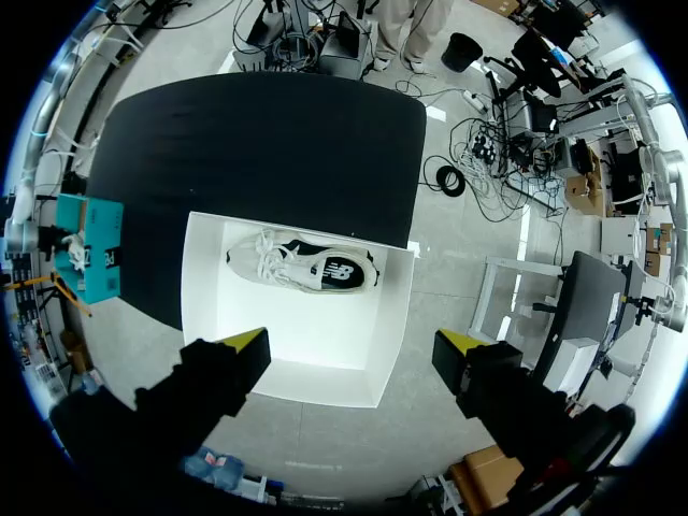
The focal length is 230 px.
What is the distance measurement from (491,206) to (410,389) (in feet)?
4.553

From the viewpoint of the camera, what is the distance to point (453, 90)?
1.216 m

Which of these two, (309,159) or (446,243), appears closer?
(309,159)

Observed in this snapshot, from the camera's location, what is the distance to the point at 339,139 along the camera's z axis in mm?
453

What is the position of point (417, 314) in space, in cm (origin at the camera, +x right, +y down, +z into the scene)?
(42.1, 37.3, 130.7)

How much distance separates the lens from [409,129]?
18.23 inches

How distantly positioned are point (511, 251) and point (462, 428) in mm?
1676

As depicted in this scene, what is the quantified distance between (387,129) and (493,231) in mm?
1252

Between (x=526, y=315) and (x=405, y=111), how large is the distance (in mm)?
1822

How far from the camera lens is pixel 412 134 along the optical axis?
18.29 inches

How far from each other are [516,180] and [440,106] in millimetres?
733

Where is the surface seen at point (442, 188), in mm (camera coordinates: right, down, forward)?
(572, -395, 1264)

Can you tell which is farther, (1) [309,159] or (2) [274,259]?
(1) [309,159]

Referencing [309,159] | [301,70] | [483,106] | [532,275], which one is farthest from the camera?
[532,275]

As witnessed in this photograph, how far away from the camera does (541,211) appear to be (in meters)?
1.345

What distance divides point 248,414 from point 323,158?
5.886 ft

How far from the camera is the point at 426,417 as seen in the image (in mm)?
1390

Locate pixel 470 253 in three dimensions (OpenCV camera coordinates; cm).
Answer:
(78.2, -0.1, 131.1)

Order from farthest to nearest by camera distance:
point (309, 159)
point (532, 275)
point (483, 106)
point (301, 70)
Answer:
point (532, 275)
point (483, 106)
point (301, 70)
point (309, 159)

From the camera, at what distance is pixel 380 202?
0.470 metres

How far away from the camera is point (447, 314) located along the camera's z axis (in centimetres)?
132.7

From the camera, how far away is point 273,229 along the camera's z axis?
43.6 cm

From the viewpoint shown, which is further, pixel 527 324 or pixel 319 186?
pixel 527 324
